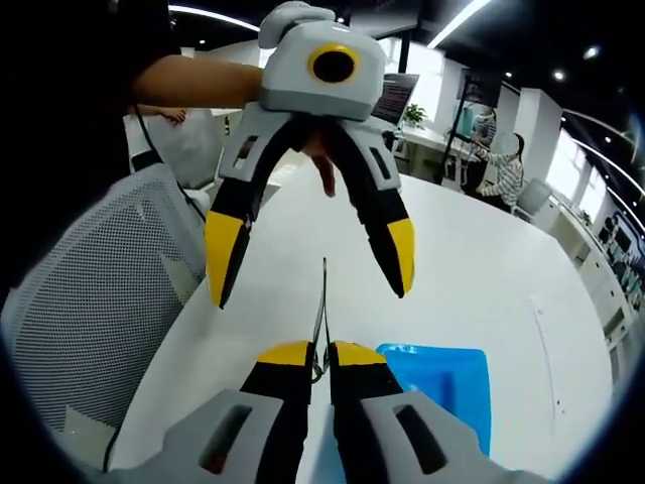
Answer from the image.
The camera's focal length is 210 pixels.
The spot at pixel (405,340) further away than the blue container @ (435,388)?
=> Yep
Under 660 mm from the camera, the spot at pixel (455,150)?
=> Nope
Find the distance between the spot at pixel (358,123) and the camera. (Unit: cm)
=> 13.4 cm
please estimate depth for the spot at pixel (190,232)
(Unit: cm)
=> 24.3 cm
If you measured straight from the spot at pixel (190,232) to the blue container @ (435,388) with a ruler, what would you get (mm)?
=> 349 mm
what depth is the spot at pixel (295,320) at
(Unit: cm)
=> 22.5 cm
